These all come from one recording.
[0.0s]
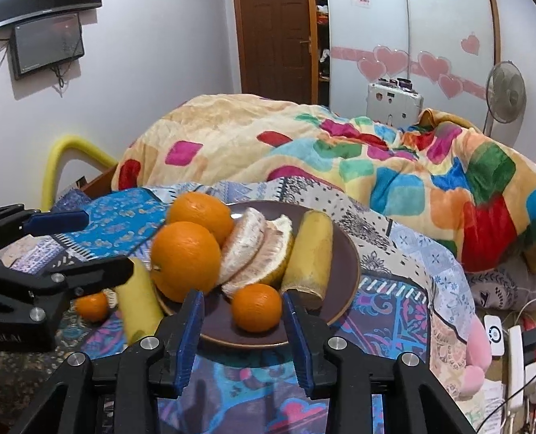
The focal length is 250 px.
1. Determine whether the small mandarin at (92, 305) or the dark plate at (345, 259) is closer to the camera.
The small mandarin
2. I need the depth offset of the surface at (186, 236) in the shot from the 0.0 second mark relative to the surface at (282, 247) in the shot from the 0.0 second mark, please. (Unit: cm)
-5.2 cm
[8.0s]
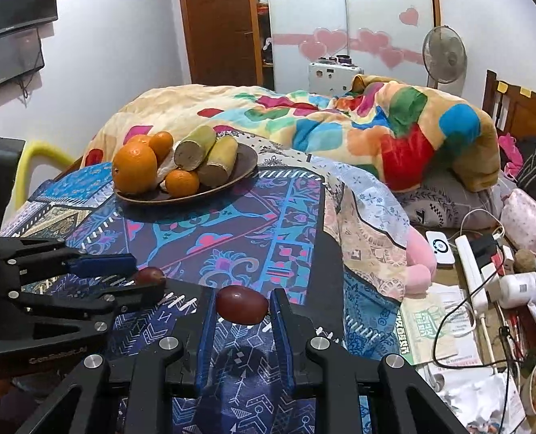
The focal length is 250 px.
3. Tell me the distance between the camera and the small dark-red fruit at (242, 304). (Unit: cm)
11.3 cm
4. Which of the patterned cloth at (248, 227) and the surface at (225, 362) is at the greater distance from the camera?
The patterned cloth at (248, 227)
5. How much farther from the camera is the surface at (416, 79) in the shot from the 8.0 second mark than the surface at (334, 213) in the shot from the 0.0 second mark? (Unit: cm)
120.4 cm
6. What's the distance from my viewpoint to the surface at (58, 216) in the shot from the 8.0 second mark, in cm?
27.2 cm
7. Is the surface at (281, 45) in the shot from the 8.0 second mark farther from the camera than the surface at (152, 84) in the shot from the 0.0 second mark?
Yes
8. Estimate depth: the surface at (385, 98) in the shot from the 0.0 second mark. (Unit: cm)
134.9 cm
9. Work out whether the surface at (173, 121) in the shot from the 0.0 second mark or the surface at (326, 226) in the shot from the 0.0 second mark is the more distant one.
The surface at (173, 121) in the shot from the 0.0 second mark
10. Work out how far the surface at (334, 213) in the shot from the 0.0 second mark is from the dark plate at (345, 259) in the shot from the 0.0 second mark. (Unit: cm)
16.2 cm
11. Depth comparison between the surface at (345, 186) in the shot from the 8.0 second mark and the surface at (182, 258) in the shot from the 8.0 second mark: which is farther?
The surface at (345, 186) in the shot from the 8.0 second mark
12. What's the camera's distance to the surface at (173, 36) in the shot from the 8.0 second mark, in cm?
210.8 cm
